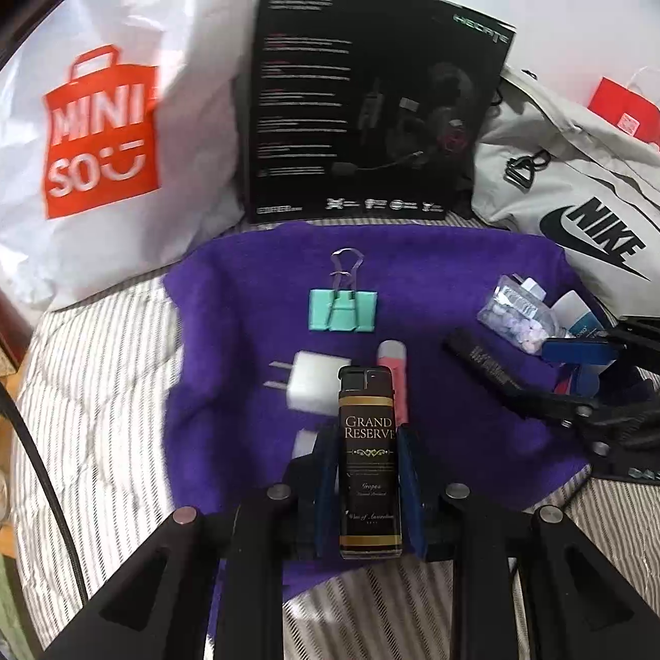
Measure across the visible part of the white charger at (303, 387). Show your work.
Actual span ≈ 3.1 cm
Opposite edges: (299, 411), (311, 352)
Span in pixels = √((311 − 299)² + (411 − 352)²) = 60 px
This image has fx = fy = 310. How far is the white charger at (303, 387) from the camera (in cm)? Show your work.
Depth = focal length × actual span ÷ span in pixels = 310 × 3.1 ÷ 60 = 16.0 cm
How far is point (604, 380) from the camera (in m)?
0.222
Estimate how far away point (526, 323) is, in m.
0.207
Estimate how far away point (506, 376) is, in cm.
19.4
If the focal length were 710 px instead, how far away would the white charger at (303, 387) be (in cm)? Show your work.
Depth = focal length × actual span ÷ span in pixels = 710 × 3.1 ÷ 60 = 36.7 cm
